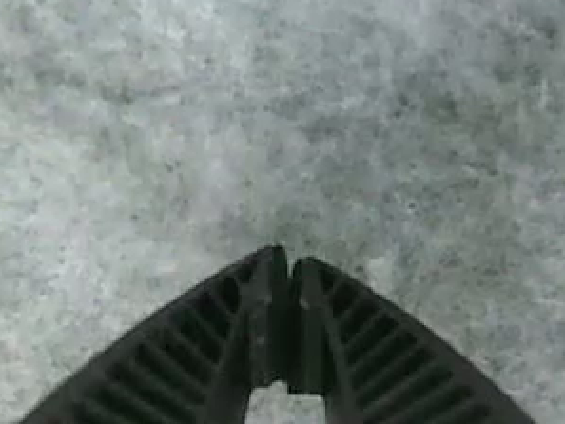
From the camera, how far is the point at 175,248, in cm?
The point at 175,248 sits about 13 cm away.
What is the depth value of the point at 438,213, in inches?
Its depth is about 5 in.
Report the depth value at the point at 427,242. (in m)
0.13 m.
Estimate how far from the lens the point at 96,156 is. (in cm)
It's about 13 cm away.
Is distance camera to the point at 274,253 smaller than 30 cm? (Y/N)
Y
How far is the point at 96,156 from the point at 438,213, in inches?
About 2 in.
